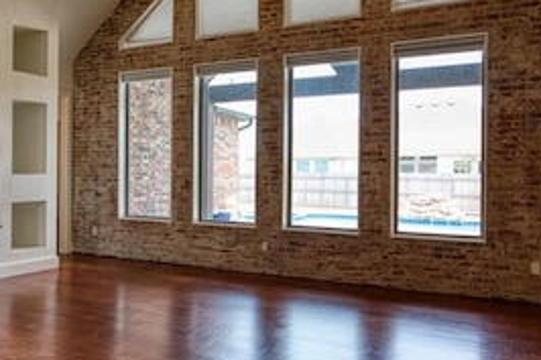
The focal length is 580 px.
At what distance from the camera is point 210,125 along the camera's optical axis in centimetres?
762

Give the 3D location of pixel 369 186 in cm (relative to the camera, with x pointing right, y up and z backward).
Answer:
(100, -6, -674)

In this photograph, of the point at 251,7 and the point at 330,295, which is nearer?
the point at 330,295

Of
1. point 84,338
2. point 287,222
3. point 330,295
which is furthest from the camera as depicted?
point 287,222

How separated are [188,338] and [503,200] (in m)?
3.65

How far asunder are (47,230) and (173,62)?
9.11 feet

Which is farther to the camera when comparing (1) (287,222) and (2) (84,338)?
(1) (287,222)

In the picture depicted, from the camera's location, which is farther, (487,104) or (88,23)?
(88,23)

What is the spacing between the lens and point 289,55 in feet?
23.2

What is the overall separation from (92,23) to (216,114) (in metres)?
2.29

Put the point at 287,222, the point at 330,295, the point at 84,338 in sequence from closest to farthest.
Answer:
the point at 84,338 → the point at 330,295 → the point at 287,222

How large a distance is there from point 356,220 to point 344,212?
0.17 metres

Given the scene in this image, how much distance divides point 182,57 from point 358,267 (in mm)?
3431

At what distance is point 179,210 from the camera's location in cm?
760

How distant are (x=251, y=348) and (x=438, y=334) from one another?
1.53 meters

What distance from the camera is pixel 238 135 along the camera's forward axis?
7.45 m

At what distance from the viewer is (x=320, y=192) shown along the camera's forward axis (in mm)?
7043

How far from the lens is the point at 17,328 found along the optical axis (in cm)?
421

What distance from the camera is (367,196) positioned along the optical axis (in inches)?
266

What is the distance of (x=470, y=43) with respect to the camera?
6.51 m

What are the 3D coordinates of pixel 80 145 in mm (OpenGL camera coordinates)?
(-2849, 518, -8251)

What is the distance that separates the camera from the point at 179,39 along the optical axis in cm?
761

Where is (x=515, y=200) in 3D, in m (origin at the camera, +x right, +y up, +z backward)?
(2.28, -0.19, -6.31)
